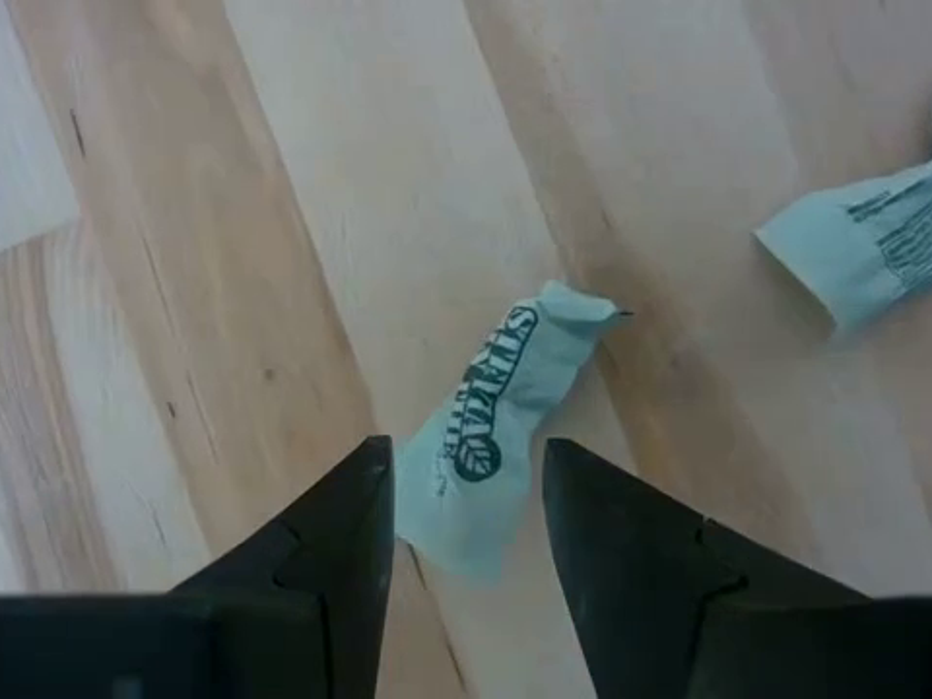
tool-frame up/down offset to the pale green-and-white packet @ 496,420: 0.8 cm up
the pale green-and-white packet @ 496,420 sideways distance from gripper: 0.4 cm right
